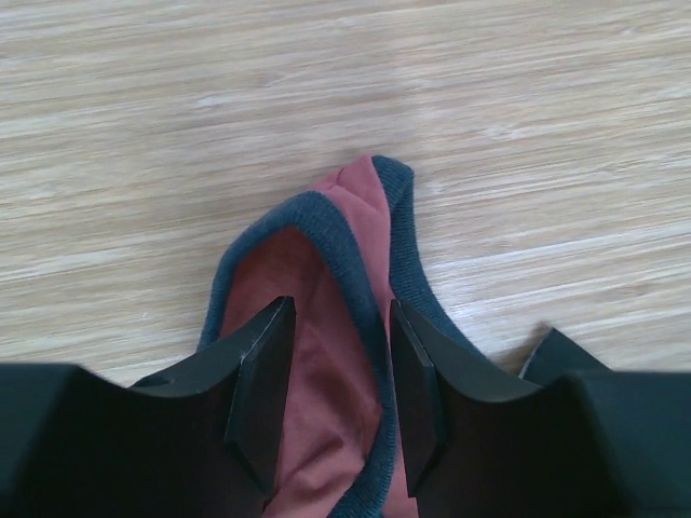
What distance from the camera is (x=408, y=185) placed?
0.525ft

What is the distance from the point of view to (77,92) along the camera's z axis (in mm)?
156

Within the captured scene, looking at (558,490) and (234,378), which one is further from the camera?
(234,378)

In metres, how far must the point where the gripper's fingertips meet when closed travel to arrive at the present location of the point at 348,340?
0.011

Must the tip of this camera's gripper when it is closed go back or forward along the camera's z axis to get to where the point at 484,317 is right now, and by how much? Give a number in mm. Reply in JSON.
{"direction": "forward", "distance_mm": 21}

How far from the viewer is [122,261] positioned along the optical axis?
0.159 meters

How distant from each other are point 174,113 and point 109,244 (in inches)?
2.17

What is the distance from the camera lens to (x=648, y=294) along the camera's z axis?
176mm

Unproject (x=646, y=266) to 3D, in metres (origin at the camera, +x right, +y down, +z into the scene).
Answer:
(0.125, 0.003, 0.175)

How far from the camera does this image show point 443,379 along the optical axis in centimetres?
7.8

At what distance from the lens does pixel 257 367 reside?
87 millimetres

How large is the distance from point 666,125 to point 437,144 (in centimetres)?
9.8

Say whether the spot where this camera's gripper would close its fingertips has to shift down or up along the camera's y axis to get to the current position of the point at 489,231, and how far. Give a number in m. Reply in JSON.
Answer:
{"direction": "up", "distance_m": 0.029}

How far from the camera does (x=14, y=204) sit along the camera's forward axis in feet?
0.511

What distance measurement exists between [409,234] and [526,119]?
0.221 feet

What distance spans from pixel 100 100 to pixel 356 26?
0.101m

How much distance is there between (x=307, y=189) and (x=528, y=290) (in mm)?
98

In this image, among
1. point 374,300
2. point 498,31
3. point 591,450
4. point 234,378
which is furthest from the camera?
point 498,31

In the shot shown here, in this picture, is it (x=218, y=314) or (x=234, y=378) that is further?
(x=218, y=314)

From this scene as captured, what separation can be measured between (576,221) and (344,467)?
0.133 m

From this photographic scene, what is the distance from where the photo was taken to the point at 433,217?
16.8 centimetres

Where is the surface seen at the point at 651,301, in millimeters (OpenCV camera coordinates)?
(128, 18, 176)

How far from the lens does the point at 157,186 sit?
159 mm

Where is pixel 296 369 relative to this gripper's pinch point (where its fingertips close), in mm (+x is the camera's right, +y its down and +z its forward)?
(-16, 23, 5)

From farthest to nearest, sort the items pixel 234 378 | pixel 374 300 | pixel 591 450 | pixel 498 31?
pixel 498 31 > pixel 374 300 > pixel 234 378 > pixel 591 450

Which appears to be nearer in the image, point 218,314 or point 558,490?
point 558,490

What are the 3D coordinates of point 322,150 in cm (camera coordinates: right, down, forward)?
(-1.0, -4.2, 16.4)
